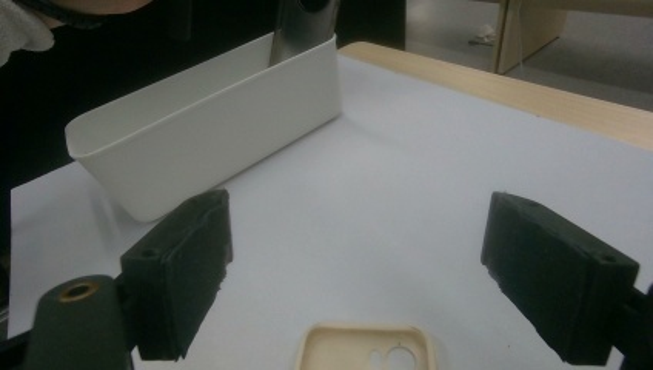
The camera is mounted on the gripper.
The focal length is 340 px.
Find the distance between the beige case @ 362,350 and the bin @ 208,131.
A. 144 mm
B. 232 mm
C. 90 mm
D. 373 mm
B.
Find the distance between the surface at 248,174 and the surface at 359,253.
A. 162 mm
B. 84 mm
A.
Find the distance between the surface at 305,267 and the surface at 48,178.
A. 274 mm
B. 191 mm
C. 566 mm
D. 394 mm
D.
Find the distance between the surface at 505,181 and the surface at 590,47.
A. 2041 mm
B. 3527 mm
A.
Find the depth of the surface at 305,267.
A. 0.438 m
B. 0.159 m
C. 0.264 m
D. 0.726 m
C.
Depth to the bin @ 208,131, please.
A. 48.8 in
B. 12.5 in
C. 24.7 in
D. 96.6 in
B.
